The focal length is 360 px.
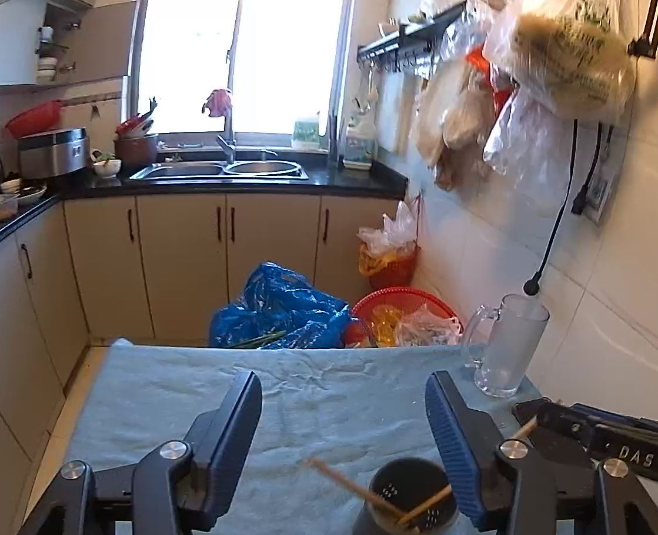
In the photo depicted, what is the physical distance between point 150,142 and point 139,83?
43.7 centimetres

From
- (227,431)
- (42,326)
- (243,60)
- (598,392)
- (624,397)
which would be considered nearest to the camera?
(227,431)

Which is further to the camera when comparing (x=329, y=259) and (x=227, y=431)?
(x=329, y=259)

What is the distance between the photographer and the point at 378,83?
1.602m

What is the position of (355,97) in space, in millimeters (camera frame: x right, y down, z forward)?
(124, -845, 1661)

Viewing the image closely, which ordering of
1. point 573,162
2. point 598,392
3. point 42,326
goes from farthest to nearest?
1. point 42,326
2. point 573,162
3. point 598,392

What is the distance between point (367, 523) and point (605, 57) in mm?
681

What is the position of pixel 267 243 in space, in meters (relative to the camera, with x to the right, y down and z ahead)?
(-0.244, -0.095, 1.433)

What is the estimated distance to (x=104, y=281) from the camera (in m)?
1.365

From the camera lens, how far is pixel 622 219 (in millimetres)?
469

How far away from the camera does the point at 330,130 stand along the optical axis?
5.887 feet

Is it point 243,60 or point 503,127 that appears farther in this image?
point 243,60

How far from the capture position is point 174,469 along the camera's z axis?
7.2cm

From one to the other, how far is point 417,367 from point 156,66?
194.2 centimetres

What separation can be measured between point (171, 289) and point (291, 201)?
2.060 ft

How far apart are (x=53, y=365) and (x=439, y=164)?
62.29 inches

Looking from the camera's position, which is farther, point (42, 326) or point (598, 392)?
point (42, 326)

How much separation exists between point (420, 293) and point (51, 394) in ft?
4.633

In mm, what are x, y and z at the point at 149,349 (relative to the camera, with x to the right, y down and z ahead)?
(-294, 129, 526)

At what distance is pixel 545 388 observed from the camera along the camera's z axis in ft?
2.112

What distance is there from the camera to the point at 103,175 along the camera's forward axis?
1.323 m

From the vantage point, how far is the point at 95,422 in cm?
37.0

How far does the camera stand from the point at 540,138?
0.597 m
